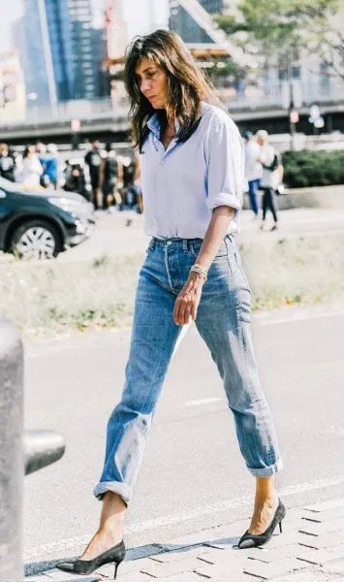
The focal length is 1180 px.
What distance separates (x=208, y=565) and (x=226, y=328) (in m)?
0.78

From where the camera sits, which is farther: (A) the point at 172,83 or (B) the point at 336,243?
(B) the point at 336,243

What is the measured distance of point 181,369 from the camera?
8.15m

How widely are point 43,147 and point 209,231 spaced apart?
91.4ft

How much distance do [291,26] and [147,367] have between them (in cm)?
4447

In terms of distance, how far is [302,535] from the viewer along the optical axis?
406 cm

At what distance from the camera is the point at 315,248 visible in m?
11.9

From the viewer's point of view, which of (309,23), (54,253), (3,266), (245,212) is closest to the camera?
(3,266)

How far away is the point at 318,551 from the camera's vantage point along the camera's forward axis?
385 centimetres

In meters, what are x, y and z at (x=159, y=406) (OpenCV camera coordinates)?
(-0.07, 0.69, 6.96)

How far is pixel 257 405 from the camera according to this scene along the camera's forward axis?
13.2ft

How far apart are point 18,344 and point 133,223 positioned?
23.0 meters

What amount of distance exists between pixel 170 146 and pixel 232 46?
5225 cm

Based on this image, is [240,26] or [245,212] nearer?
[245,212]

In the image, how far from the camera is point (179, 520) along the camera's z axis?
4715 millimetres

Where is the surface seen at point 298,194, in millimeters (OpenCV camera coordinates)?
(3070, -2332, 28453)

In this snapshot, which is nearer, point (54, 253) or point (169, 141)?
point (169, 141)

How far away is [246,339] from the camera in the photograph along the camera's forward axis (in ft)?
13.1

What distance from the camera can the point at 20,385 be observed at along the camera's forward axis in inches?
78.6

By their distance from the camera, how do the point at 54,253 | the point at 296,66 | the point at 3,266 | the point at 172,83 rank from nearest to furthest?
1. the point at 172,83
2. the point at 3,266
3. the point at 54,253
4. the point at 296,66

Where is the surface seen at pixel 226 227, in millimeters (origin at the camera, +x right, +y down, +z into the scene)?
(177, -207, 3838)

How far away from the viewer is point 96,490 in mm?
3877

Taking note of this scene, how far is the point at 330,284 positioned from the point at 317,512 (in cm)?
735
